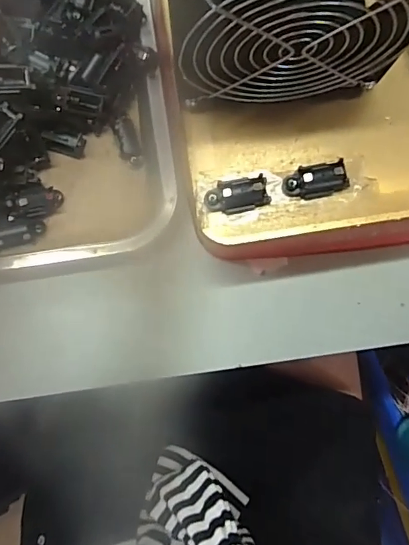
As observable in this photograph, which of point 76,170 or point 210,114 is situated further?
point 76,170

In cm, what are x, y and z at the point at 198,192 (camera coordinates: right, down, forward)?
(-0.3, -4.7, 27.8)

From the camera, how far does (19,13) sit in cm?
30.1

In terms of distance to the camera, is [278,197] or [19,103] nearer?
[278,197]

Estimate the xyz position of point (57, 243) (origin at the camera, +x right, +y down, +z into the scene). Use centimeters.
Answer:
(-10.3, -2.2, 34.0)

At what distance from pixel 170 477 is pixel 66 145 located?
0.838ft

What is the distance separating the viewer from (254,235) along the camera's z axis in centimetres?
27.7

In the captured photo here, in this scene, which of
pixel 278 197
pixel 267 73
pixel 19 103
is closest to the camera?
pixel 267 73

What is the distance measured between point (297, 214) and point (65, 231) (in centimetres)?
16.7

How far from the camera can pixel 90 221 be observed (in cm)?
34.9

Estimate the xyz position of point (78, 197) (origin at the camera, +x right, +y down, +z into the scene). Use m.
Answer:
(-0.091, -0.055, 0.343)

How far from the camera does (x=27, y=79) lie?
300 mm

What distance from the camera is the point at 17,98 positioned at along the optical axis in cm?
30.3

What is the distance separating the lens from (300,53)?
0.223 m

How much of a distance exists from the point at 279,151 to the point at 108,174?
13.4cm

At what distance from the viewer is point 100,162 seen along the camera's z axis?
34.6 centimetres

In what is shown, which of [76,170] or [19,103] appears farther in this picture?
[76,170]

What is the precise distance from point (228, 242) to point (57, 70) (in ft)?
0.565

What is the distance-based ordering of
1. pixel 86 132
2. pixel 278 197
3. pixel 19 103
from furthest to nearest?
pixel 86 132 → pixel 19 103 → pixel 278 197

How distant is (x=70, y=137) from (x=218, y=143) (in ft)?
0.376

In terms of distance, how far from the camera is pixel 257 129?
0.290 metres

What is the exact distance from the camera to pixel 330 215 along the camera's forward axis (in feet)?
0.908

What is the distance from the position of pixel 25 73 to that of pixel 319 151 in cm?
19.3
